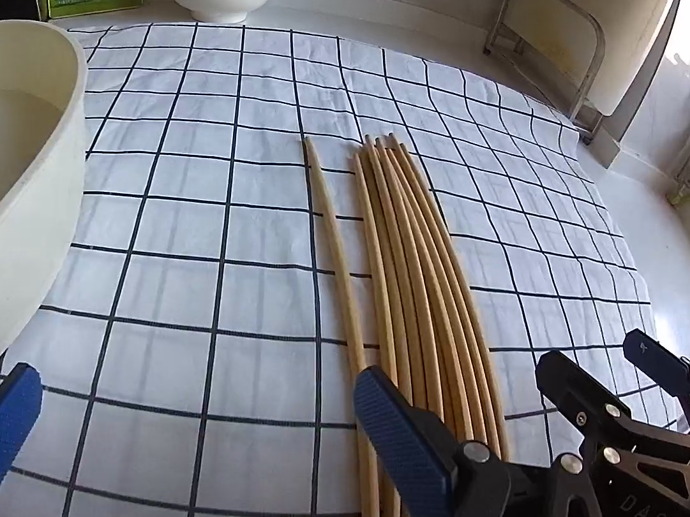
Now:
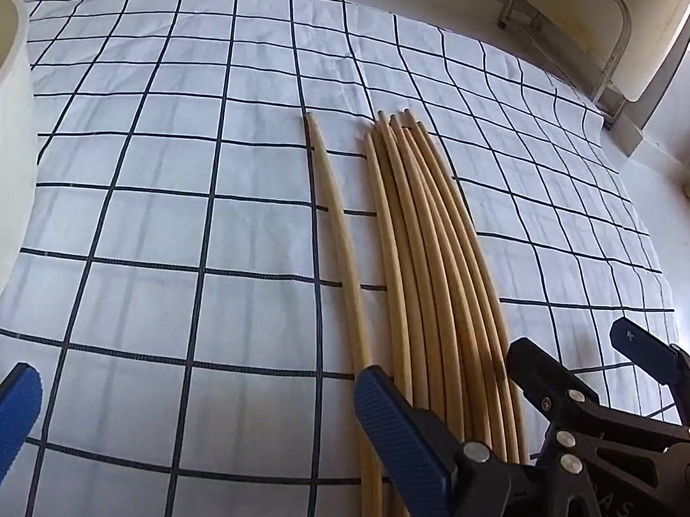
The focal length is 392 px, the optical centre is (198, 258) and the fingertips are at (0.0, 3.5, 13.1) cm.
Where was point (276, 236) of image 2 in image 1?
[281, 235]
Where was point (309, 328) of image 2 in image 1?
[309, 306]
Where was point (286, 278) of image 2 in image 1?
[290, 267]
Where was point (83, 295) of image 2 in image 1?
[125, 280]
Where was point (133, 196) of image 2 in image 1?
[163, 203]
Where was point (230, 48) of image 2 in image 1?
[239, 81]
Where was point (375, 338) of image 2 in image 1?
[363, 314]
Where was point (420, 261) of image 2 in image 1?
[398, 254]
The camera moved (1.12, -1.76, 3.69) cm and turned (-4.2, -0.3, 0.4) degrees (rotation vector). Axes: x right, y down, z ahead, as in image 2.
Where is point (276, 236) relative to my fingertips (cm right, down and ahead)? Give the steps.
In image 1: (281, 235)
Lens distortion: small
Corrected for the turn = (281, 235) rotated by (4.2, 0.3, -0.4) degrees = (283, 205)
Disparity in y = 205 - 236 = -31 px
Pixels from centre = 205 - 258 = -53 px
Depth = (focal length * move down - pixels from centre * move ahead) / disparity = (392 * (-1.76) - (-53) * 3.69) / (-31) = (-689.92 - (-195.57)) / (-31) = -494.35 / (-31) = 15.9 cm
Right of the camera = (x - centre x) * depth / focal length = (276 - 198) * 15.9 / 392 = 3.2 cm
Down from the camera = (y - centre y) * depth / focal length = (236 - 258) * 15.9 / 392 = -0.9 cm
Offset = (right, down, depth) - fingertips = (3.2, -0.9, 15.9) - (0.0, 3.5, 13.1) = (3.2, -4.4, 2.8) cm
If I closed now, would that point be between the fingertips? no
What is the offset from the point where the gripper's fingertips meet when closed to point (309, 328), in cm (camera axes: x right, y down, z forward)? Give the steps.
In image 1: (309, 306)
Lens distortion: small
Corrected for the turn = (309, 306) rotated by (4.2, 0.3, -0.4) degrees = (311, 276)
Disparity in y = 276 - 328 = -52 px
Pixels from centre = 276 - 258 = 18 px
Depth = (focal length * move down - pixels from centre * move ahead) / disparity = (392 * (-1.76) - 18 * 3.69) / (-52) = (-689.92 - 66.42) / (-52) = -756.34 / (-52) = 14.5 cm
Right of the camera ≈ 4.3 cm
Down from the camera ≈ 2.7 cm
Offset = (right, down, depth) - fingertips = (4.3, 2.7, 14.5) - (0.0, 3.5, 13.1) = (4.3, -0.8, 1.4) cm
If I closed now, would that point be between the fingertips? no
